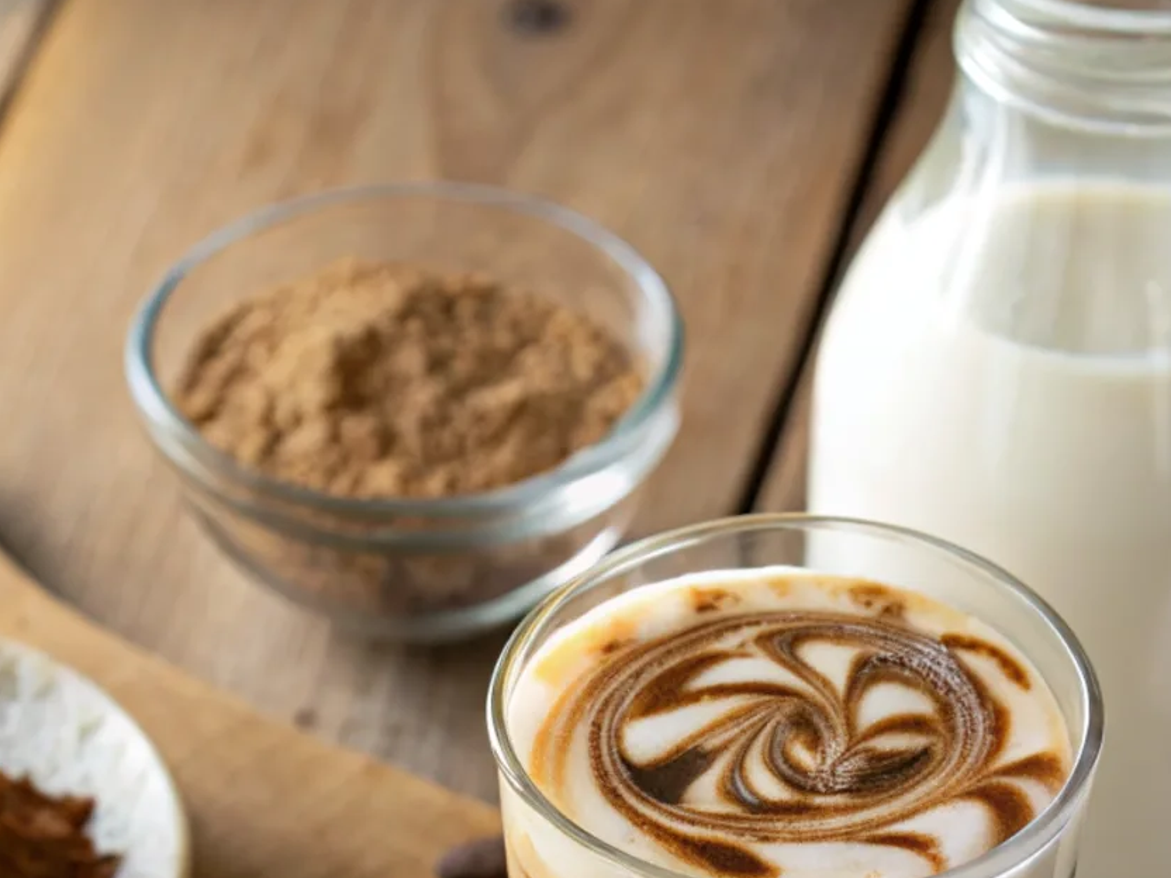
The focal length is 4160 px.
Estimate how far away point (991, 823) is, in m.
0.550
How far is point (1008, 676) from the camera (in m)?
0.573
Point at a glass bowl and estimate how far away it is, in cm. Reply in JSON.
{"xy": [387, 535], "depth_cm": 74.6}
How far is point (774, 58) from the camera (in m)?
0.924
